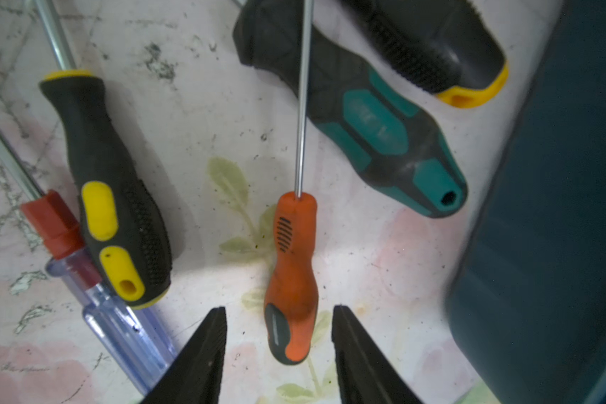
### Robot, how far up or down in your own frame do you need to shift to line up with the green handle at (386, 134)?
Move 6.7 cm up.

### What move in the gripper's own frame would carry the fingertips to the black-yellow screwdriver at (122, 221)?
I'd say 5.7 cm left, 3.9 cm up and 0.9 cm forward.

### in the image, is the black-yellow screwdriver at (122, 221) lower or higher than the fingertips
The black-yellow screwdriver at (122, 221) is higher in the image.

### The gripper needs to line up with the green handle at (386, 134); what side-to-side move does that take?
For the green handle at (386, 134): 3.6 cm right.

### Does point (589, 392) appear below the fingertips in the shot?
Yes.

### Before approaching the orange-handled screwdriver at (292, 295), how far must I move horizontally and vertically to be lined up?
Shift it 0.5 cm right and 0.4 cm up.

